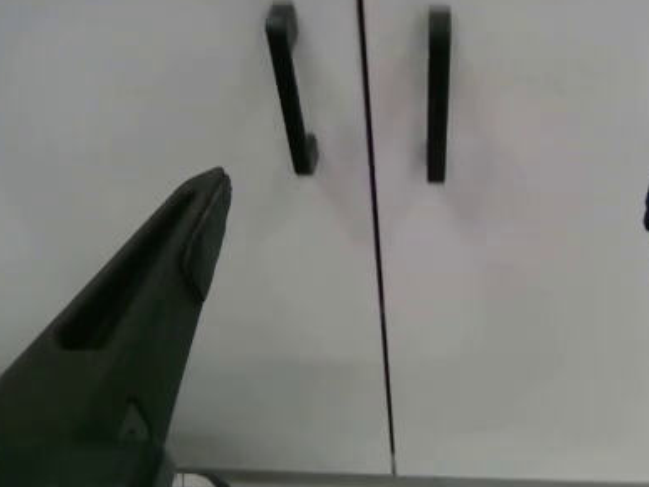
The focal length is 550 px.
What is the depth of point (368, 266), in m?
0.395
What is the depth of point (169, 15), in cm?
28.0
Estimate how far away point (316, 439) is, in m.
0.571
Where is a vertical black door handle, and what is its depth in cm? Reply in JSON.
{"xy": [281, 20], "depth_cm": 26.3}
